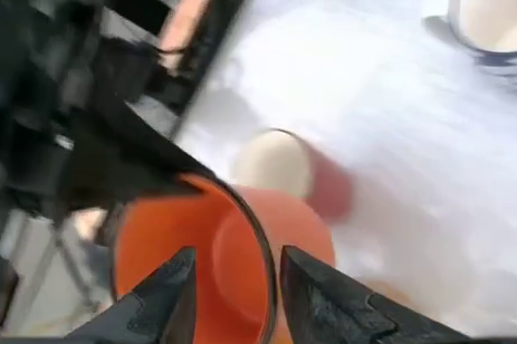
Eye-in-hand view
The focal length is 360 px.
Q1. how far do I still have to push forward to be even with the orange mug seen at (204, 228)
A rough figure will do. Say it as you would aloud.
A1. Five inches.

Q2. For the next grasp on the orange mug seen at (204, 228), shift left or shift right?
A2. Left.

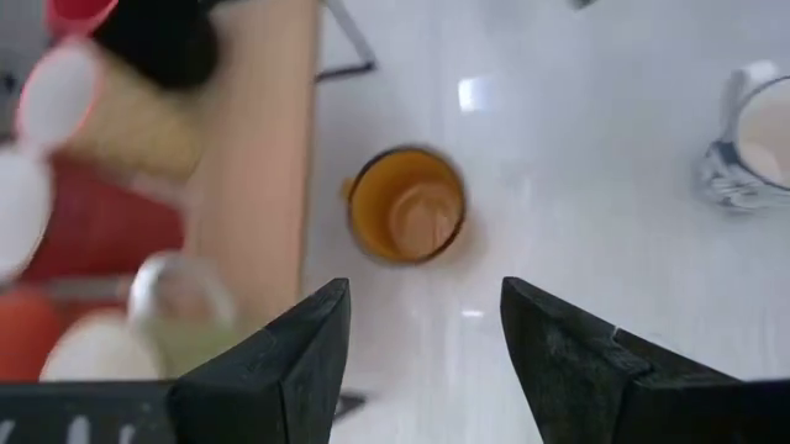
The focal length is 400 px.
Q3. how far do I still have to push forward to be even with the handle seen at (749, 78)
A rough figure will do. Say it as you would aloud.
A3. Twelve inches.

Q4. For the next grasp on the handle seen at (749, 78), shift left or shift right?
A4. Right.

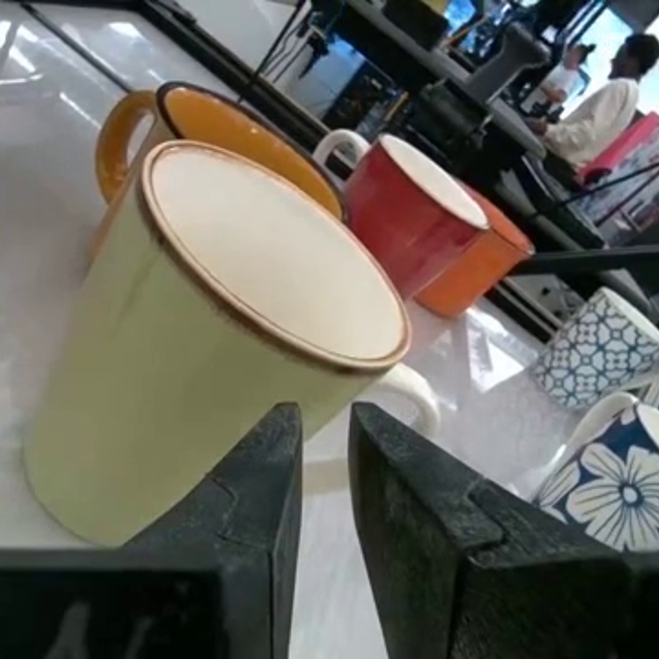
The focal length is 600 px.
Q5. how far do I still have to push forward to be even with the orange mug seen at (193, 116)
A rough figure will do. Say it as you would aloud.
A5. Nine inches.

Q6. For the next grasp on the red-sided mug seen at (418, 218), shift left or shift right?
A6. Right.

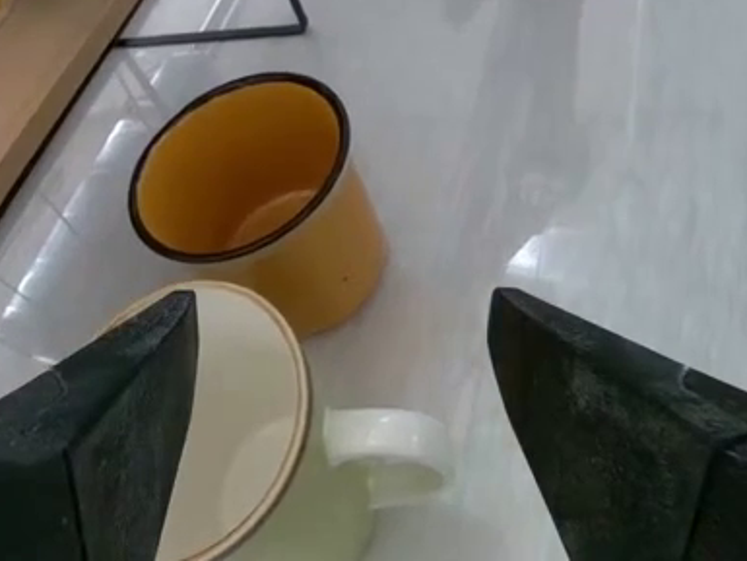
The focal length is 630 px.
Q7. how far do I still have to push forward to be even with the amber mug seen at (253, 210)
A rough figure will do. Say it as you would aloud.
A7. Ten inches.

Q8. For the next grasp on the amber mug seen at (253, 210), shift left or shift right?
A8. Left.

